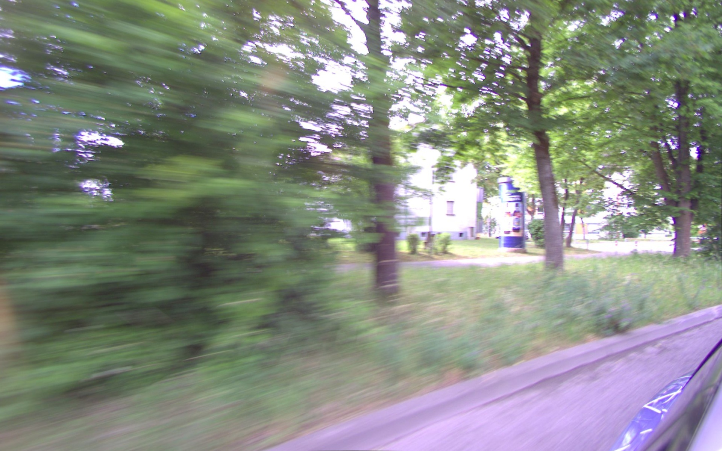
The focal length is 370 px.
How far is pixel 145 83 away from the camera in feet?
7.18

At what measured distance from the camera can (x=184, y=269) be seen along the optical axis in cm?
341

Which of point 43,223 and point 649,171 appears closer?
point 43,223

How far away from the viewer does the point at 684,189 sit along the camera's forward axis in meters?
13.3

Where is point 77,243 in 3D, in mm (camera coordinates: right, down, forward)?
(-1801, 139, 2412)

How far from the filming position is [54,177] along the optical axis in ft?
8.54

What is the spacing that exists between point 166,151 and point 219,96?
71cm

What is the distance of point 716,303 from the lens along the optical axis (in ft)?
23.4

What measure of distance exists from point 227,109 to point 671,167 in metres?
19.5

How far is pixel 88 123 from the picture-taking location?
2320mm

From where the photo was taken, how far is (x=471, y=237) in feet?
102

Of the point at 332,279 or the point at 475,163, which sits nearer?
the point at 332,279

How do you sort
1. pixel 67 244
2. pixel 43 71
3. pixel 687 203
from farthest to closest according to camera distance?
1. pixel 687 203
2. pixel 67 244
3. pixel 43 71

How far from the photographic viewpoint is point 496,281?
8407mm

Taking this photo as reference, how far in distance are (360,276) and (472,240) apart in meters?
21.9

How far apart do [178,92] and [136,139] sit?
42 cm

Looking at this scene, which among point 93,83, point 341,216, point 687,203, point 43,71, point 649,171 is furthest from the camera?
point 649,171

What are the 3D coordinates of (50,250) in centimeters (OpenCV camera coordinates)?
(-204, 19, 249)

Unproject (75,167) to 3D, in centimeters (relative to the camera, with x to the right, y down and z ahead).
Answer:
(-209, -38, 278)

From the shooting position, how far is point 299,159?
4645mm

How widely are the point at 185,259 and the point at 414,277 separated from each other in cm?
563

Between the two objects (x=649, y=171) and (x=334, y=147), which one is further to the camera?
(x=649, y=171)

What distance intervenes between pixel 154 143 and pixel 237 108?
0.68 m
